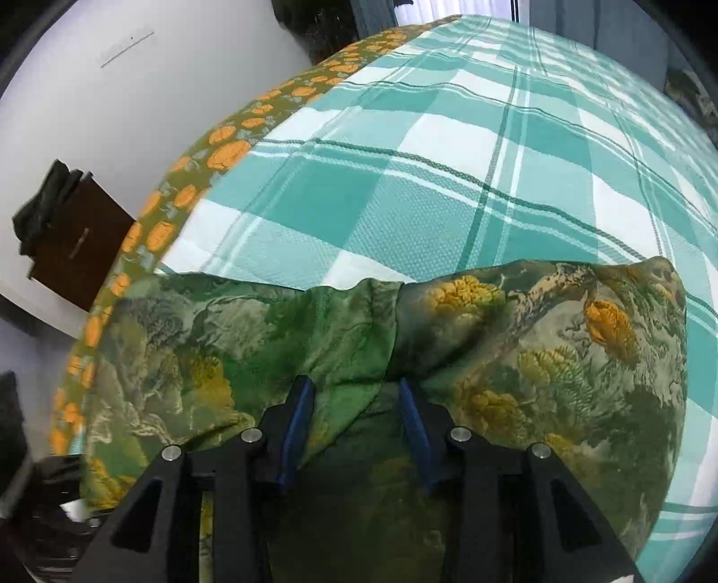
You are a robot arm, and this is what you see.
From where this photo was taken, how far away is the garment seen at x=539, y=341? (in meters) Around 0.098 meters.
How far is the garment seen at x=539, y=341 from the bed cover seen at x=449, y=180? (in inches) Around 4.4 inches.
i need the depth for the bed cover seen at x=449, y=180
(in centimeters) Around 15.4 centimeters.
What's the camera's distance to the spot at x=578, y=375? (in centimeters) Around 8.8 centimeters.
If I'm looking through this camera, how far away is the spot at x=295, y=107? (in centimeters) Around 25.5 centimeters.
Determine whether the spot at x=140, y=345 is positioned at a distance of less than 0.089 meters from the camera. No.
